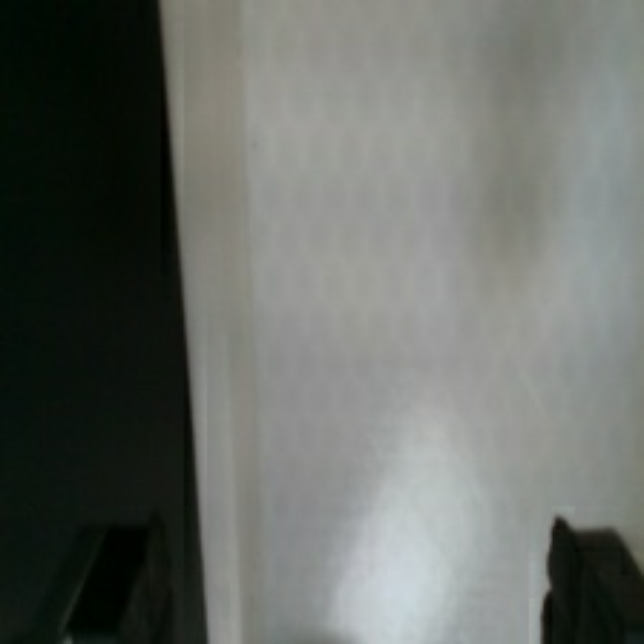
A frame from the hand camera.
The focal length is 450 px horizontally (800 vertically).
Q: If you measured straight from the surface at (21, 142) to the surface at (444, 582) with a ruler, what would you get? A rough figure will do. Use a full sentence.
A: The direct distance between the surface at (21, 142) and the surface at (444, 582) works out to 12 cm.
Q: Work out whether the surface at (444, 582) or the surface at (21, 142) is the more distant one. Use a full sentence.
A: Of the surface at (444, 582) and the surface at (21, 142), the one farther from the camera is the surface at (444, 582).
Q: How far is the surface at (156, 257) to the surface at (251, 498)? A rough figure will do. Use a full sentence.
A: The real-world distance between the surface at (156, 257) and the surface at (251, 498) is approximately 4 cm.
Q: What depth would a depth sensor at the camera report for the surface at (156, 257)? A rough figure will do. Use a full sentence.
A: Relative to the camera, the surface at (156, 257) sits at a depth of 10 cm.
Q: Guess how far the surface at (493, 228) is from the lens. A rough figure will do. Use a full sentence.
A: The photo places the surface at (493, 228) at a depth of 10 cm.
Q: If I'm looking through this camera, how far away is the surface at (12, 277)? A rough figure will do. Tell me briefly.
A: The camera depth at the surface at (12, 277) is 10 cm.
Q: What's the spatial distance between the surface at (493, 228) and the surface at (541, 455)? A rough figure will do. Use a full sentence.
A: As the crow flies, the surface at (493, 228) to the surface at (541, 455) is 4 cm.
